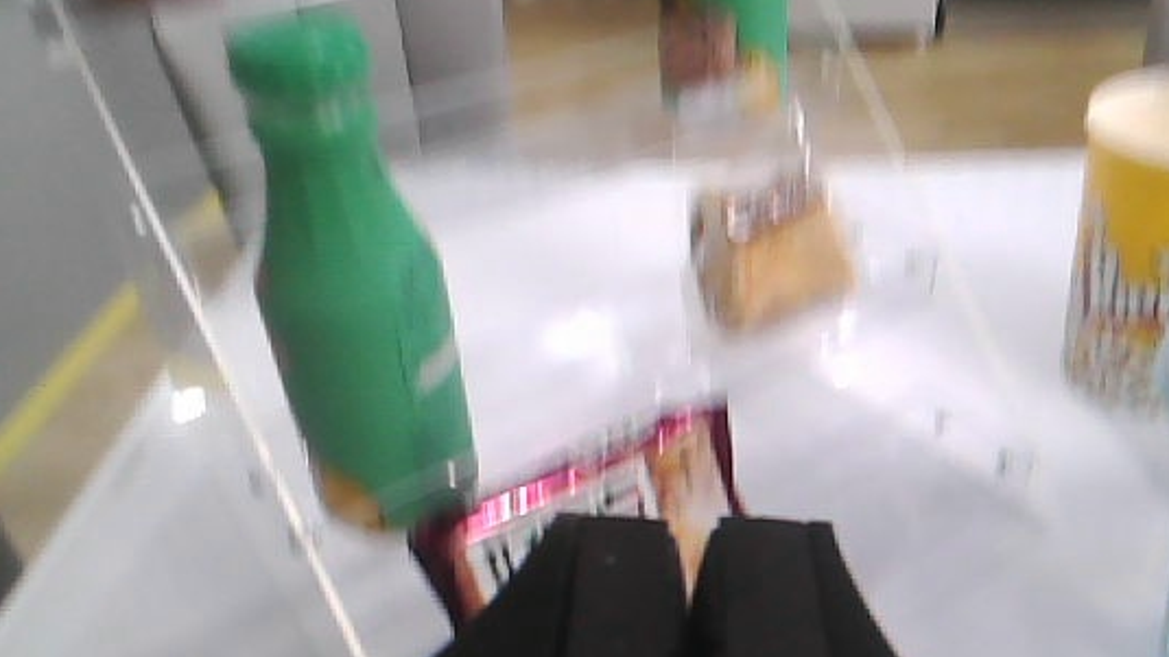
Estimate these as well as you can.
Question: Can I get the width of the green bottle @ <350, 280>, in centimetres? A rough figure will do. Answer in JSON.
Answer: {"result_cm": 6}

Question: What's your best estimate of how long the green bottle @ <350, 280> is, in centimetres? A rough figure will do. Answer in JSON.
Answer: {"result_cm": 19}

